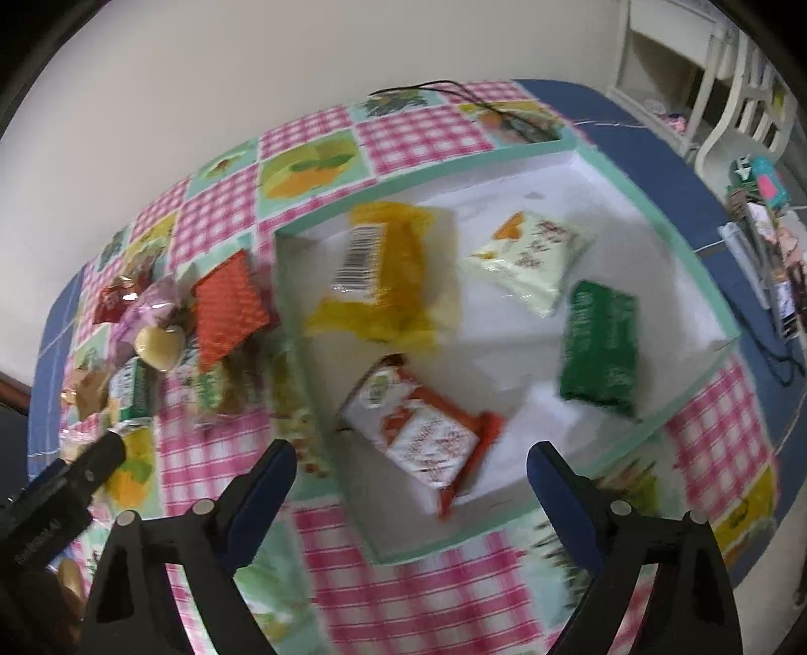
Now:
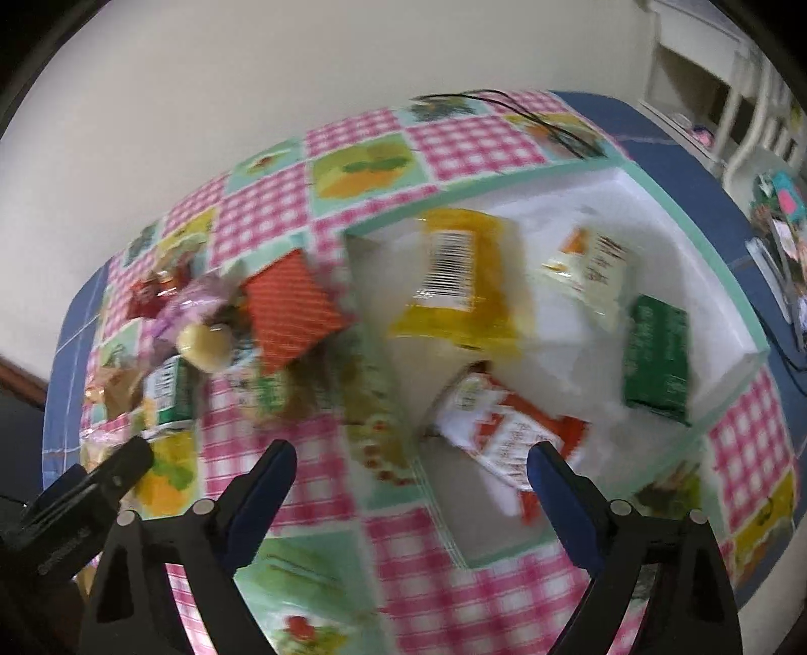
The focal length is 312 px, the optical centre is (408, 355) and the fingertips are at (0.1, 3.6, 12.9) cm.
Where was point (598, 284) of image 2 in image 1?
[531, 271]
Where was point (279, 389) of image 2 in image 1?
[215, 386]
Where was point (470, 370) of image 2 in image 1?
[382, 363]
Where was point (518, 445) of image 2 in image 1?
[429, 440]
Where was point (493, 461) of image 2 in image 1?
[402, 456]
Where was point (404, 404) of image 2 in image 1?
[319, 398]
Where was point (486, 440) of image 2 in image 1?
[395, 434]
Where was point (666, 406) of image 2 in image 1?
[607, 400]
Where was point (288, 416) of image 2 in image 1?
[223, 411]
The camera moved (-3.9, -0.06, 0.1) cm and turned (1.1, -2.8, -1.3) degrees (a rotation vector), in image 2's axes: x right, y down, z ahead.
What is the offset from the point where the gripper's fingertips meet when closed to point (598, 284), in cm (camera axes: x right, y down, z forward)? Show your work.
Match in image 1: (531, 271)
Lens distortion: too large to triangulate
Depth by eye ≈ 17.4 cm
Right of the camera ≈ 12.5 cm
Down from the camera ≈ -4.6 cm
Offset = (right, down, depth) - fingertips = (12.5, -4.6, 17.4) - (0.1, 3.6, 12.9) = (12.4, -8.2, 4.5) cm
Would the fingertips close on that exact spot? no
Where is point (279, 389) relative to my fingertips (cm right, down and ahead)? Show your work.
Match in image 1: (215, 386)
Lens distortion: too large to triangulate
Depth by eye ≈ 18.2 cm
Right of the camera ≈ -8.1 cm
Down from the camera ≈ 2.2 cm
Offset = (right, down, depth) - fingertips = (-8.1, 2.2, 18.2) - (0.1, 3.6, 12.9) = (-8.2, -1.4, 5.3) cm
Would the fingertips close on that exact spot? no
